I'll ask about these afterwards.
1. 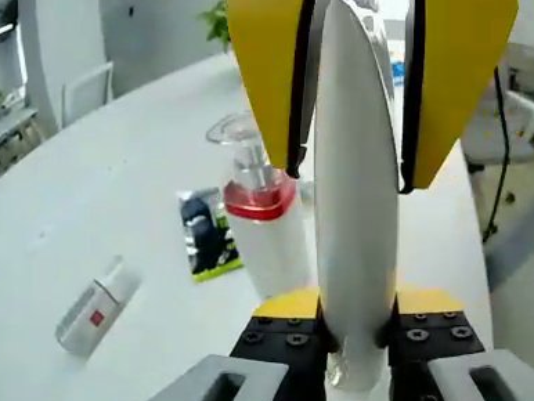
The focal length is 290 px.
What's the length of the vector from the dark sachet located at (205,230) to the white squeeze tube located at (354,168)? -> about 29.5 centimeters
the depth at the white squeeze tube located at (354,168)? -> about 5.8 centimeters
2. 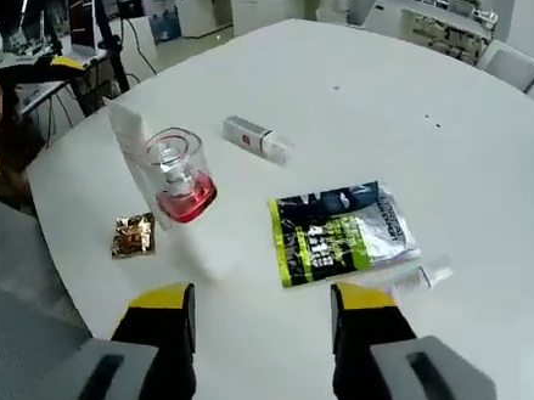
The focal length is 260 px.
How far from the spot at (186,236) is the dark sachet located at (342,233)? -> about 17.2 centimeters
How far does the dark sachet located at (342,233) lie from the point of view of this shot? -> about 27.5 centimeters
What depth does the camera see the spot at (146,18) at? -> about 151.5 centimeters
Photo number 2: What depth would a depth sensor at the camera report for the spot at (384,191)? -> about 31.0 centimeters
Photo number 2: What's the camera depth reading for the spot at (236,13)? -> about 239.8 centimeters
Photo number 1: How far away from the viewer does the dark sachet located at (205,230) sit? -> about 33.5 centimeters
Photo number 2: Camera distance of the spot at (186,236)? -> about 17.7 centimeters
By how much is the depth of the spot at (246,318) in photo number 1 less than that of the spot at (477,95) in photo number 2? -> 23.5 centimeters
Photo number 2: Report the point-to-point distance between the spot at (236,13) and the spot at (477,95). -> about 285.3 centimeters
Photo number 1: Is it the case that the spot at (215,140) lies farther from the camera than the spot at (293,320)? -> yes
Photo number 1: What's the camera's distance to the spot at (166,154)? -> about 52.6 centimeters
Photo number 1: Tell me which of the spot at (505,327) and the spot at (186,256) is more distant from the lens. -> the spot at (186,256)
